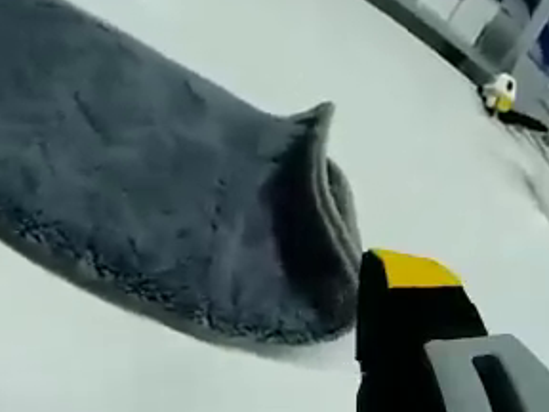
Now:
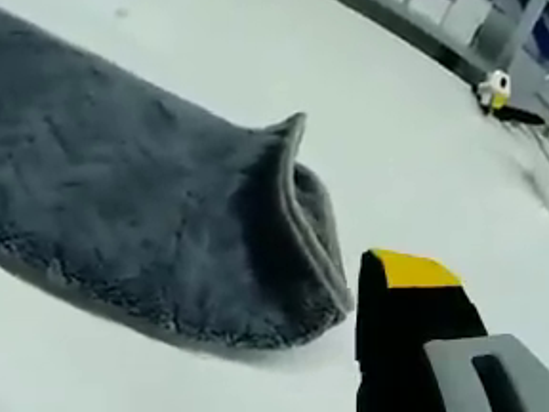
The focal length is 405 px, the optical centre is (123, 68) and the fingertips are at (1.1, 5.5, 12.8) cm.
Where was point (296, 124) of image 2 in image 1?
[325, 113]
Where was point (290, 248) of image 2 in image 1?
[322, 243]
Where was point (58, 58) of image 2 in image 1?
[84, 32]
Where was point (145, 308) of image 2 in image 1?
[180, 303]
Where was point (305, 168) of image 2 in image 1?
[330, 160]
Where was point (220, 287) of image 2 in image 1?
[251, 280]
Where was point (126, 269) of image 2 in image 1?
[162, 262]
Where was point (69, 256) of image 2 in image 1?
[102, 247]
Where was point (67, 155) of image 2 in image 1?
[97, 136]
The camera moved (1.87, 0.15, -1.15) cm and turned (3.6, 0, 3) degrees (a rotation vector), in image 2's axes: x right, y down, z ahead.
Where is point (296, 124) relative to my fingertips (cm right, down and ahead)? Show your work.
Match in image 1: (325, 113)
Lens distortion: too large to triangulate
Depth by eye ≈ 24.2 cm
Right of the camera ≈ 11.1 cm
Down from the camera ≈ 3.7 cm
From the fingertips = (right, down, depth) - fingertips = (11.1, 3.7, 24.2) - (1.1, 5.5, 12.8) = (10.0, -1.8, 11.4) cm
Between the fingers? no
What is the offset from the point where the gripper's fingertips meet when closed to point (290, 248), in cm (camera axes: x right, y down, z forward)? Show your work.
Match in image 1: (322, 243)
Lens distortion: too large to triangulate
Depth by eye ≈ 16.5 cm
Right of the camera ≈ 7.9 cm
Down from the camera ≈ 8.5 cm
From the fingertips = (right, down, depth) - fingertips = (7.9, 8.5, 16.5) - (1.1, 5.5, 12.8) = (6.8, 3.0, 3.7) cm
Between the fingers? no
